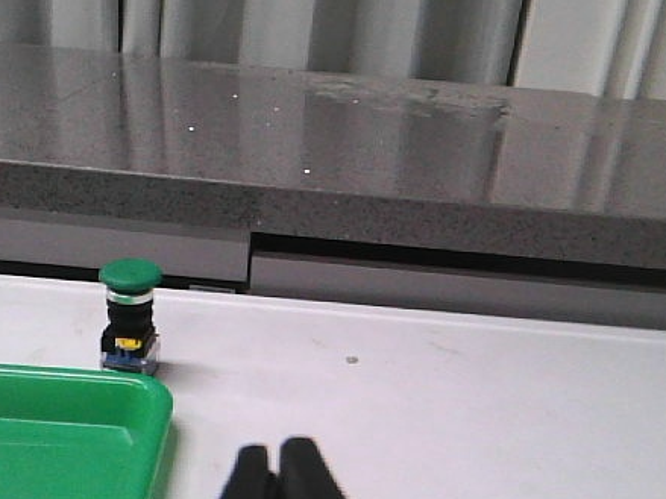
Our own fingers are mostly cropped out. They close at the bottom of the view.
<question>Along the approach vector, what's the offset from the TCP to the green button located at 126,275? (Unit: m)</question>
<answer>Close to 0.344m.</answer>
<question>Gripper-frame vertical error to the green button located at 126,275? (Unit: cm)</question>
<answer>Move 8.1cm down.</answer>
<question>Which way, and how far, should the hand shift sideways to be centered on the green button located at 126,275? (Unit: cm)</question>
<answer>About 9.3cm left.</answer>
